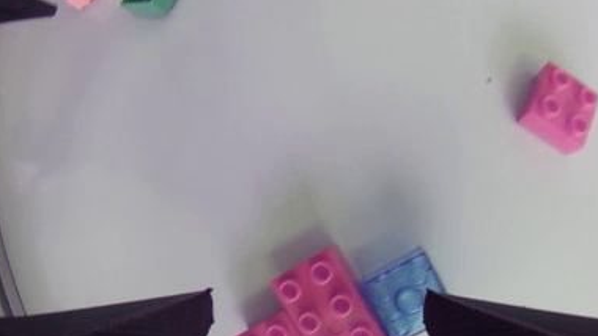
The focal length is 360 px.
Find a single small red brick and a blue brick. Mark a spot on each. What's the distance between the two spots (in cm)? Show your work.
Single small red brick: at (558, 108), depth ≈ 12.7 cm
Blue brick: at (403, 296), depth ≈ 14.2 cm
Difference in the image plane ≈ 10.5 cm
Depth difference = 14.2 − 12.7 = 1.5 cm
Straight-line distance = √(difference in the image plane² + depth difference²) = √(10.5² + 1.5²) = 10.6 cm
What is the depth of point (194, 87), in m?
0.187
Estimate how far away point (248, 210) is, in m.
0.177
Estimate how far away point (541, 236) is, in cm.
14.7
